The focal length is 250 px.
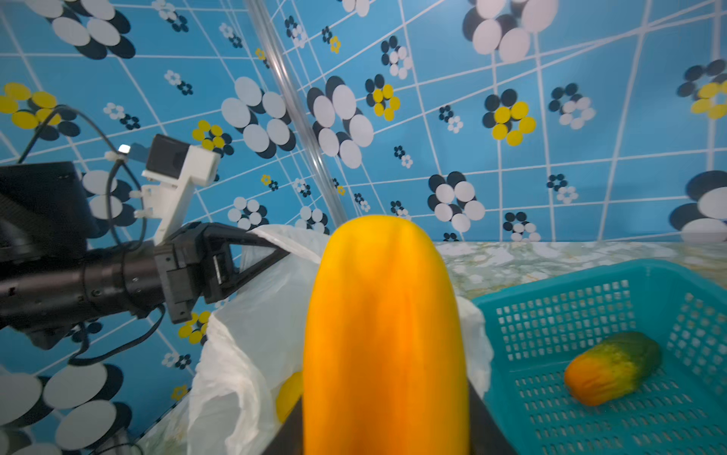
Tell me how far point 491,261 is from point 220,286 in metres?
0.539

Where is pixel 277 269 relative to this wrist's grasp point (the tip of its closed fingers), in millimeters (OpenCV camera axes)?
(-117, 0, 187)

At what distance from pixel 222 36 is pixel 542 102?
83.3cm

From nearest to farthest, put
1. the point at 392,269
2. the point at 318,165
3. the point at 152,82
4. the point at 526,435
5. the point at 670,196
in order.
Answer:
the point at 392,269
the point at 526,435
the point at 670,196
the point at 152,82
the point at 318,165

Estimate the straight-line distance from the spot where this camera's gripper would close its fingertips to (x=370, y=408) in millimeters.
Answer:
31

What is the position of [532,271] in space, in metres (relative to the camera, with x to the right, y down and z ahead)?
(0.305, 0.098, 0.522)

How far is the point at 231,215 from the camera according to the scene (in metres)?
0.716

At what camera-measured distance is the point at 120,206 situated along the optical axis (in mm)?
546

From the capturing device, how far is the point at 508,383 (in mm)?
350

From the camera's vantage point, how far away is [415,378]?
0.211ft

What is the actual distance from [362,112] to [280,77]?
31.5 cm

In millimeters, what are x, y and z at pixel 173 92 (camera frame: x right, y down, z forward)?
(-514, -293, 617)

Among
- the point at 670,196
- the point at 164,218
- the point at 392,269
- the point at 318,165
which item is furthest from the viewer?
the point at 318,165

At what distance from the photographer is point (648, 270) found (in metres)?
0.314

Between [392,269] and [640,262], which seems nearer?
[392,269]

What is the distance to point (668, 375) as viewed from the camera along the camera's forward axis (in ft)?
0.975

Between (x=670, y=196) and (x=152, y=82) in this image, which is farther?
(x=152, y=82)

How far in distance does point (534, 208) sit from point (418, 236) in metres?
0.630

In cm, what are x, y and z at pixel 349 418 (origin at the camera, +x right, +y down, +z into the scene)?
(-0.9, 4.6, 6.3)

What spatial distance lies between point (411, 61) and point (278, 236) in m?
0.550

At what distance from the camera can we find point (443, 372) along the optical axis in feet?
0.212

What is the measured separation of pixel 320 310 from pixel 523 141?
61.7 cm

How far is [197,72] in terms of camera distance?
65.6 cm

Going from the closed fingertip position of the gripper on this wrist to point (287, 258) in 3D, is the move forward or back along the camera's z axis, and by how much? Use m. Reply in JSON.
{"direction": "forward", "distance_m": 0.192}

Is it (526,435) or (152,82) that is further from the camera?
(152,82)

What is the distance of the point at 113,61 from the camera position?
1.760 ft

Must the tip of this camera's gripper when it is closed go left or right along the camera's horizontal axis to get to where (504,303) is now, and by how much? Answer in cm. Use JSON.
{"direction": "right", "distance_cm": 17.0}
